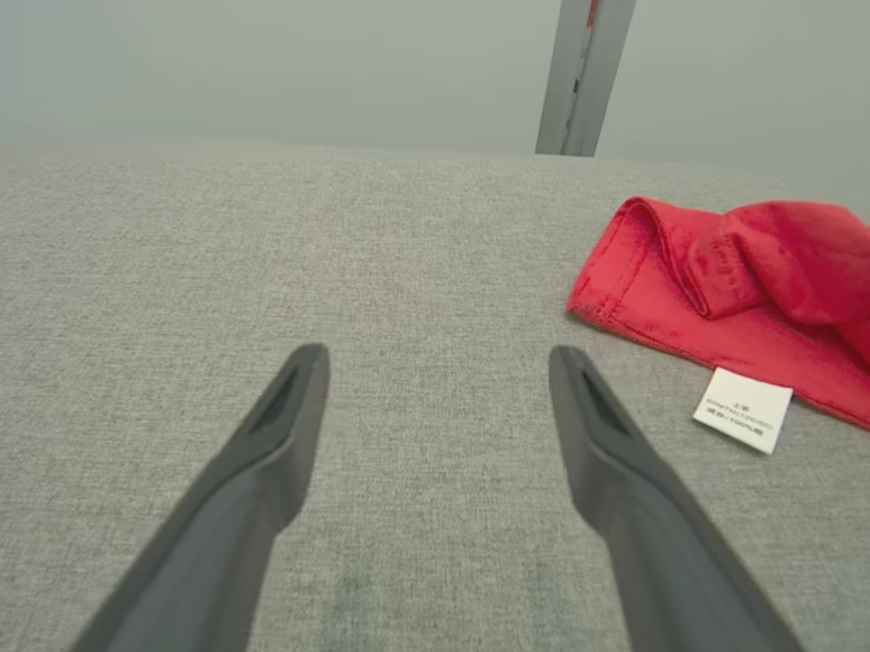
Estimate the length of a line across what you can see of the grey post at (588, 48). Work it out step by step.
Actual span ≈ 7.6 cm
Edge pixels: (555, 42), (622, 55)
Span in pixels = √((622 - 555)² + (55 - 42)²) = 68 px
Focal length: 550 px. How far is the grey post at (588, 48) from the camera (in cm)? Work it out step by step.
Distance from the camera = focal length · actual span / span in pixels = 550 · 7.6 / 68 = 61.5 cm
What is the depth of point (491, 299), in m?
0.23
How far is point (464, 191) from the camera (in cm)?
30.6
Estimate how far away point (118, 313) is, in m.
0.21
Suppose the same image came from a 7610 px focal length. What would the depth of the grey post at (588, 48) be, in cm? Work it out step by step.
Distance from the camera = focal length · actual span / span in pixels = 7610 · 7.6 / 68 = 850.5 cm
